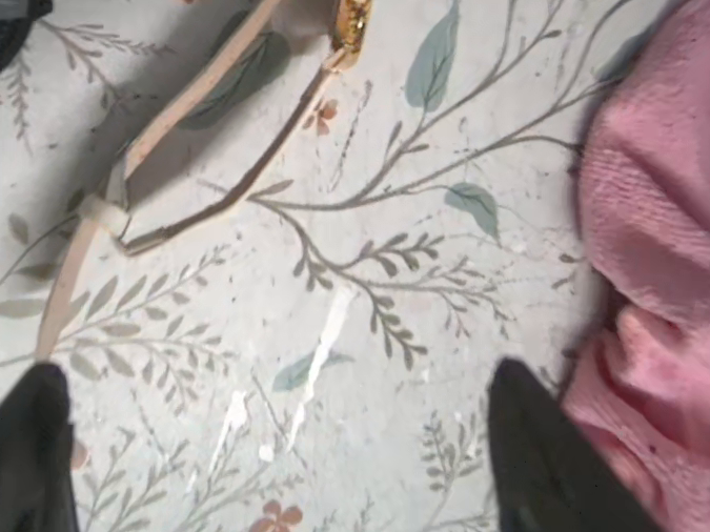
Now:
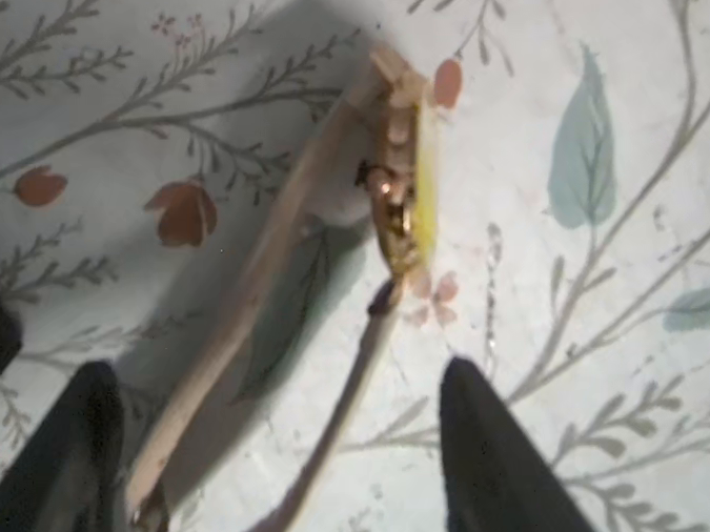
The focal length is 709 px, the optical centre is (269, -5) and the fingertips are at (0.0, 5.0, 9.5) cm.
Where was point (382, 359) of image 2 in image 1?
[287, 142]
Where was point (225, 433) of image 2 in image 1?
[182, 157]
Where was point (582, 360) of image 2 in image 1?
[391, 198]
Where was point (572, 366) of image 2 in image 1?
[384, 199]
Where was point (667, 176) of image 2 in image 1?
[474, 99]
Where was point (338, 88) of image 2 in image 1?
out of view
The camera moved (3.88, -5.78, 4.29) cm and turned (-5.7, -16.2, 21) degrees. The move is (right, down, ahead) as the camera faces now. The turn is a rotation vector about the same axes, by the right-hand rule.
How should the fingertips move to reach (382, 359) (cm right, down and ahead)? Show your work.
Match in image 1: (287, 142)
Lens distortion: small
Without the rotation = (287, 142) rotated by (5.7, 16.2, -21) degrees = (530, 23)
Parallax in y = 23 − 359 = -336 px
Pixels from centre = 23 − (-5) = 28 px
Depth = (focal length × move down − pixels from centre × move ahead) / parallax = (709 × (-5.78) − 28 × 4.29) / (-336) = (-4098.02 − 120.12) / (-336) = -4218.14 / (-336) = 12.6 cm
Right of the camera ≈ 2.0 cm
Down from the camera ≈ 6.1 cm
From the fingertips = (right, down, depth) − fingertips = (2.0, 6.1, 12.6) − (0.0, 5.0, 9.5) = (2.0, 1.1, 3.1) cm
Between the fingers? no
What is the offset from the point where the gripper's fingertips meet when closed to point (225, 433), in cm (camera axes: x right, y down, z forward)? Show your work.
Match in image 1: (182, 157)
Lens distortion: small
Without the rotation = (182, 157) rotated by (5.7, 16.2, -21) degrees = (431, 71)
Parallax in y = 71 − 433 = -362 px
Pixels from centre = 71 − (-5) = 76 px
Depth = (focal length × move down − pixels from centre × move ahead) / parallax = (709 × (-5.78) − 76 × 4.29) / (-362) = (-4098.02 − 326.04) / (-362) = -4424.06 / (-362) = 12.2 cm
Right of the camera ≈ -0.8 cm
Down from the camera ≈ 7.1 cm
From the fingertips = (right, down, depth) − fingertips = (-0.8, 7.1, 12.2) − (0.0, 5.0, 9.5) = (-0.8, 2.1, 2.7) cm
Between the fingers? no
